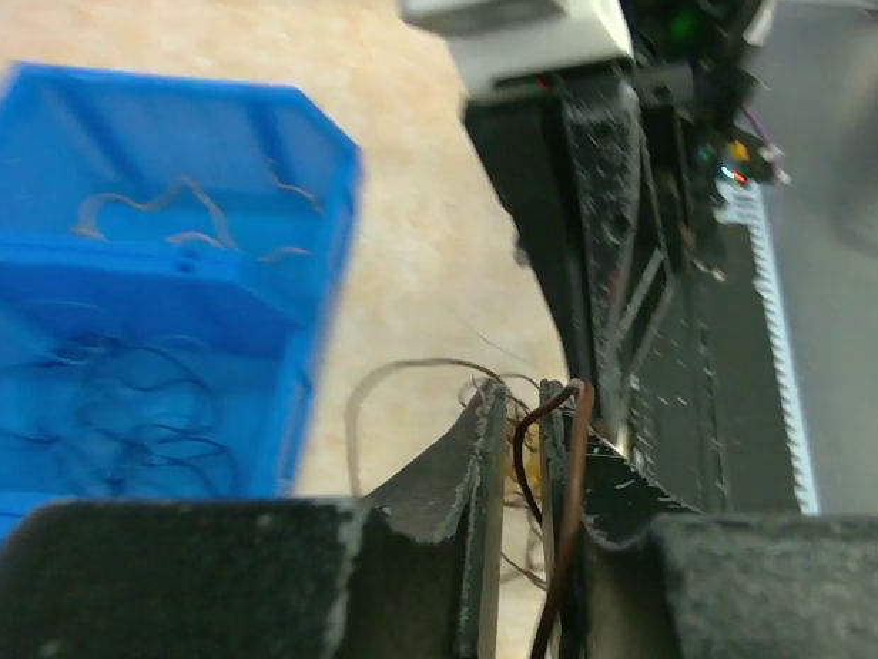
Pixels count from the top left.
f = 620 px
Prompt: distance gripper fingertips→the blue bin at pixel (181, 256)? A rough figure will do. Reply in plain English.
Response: Looks like 31 cm.

